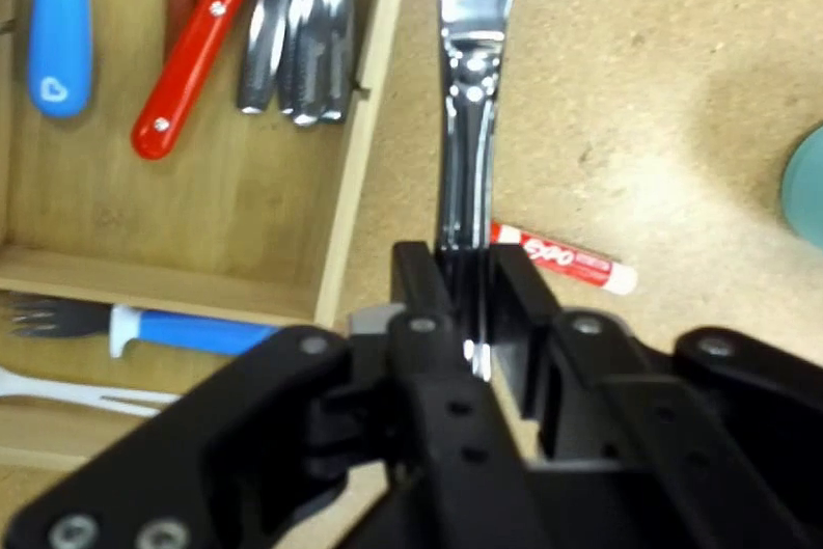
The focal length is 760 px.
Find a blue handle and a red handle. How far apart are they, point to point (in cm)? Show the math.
Blue handle: pixel (62, 19), depth: about 29.3 cm
Red handle: pixel (196, 50), depth: about 29.9 cm
Gap in the image plane: about 5.2 cm
Depth gap = 29.9 - 29.3 = 0.6 cm
Straight-line distance = sqrt(gap in the image plane^2 + depth gap^2) = sqrt(5.2^2 + 0.6^2) = 5.2 cm
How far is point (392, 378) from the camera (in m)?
0.119
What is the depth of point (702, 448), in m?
0.090
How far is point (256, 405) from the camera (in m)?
0.105
